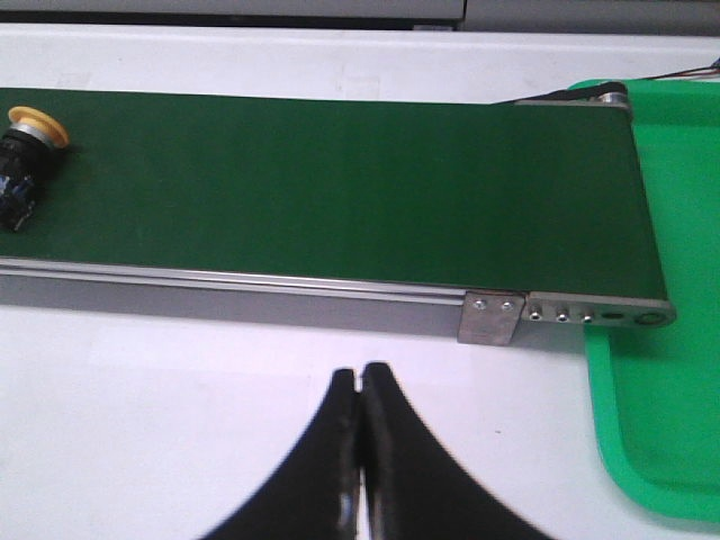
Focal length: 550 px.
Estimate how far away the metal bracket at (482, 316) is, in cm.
32.2
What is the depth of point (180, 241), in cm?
34.1
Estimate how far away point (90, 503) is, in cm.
32.8
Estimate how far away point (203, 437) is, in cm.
34.7
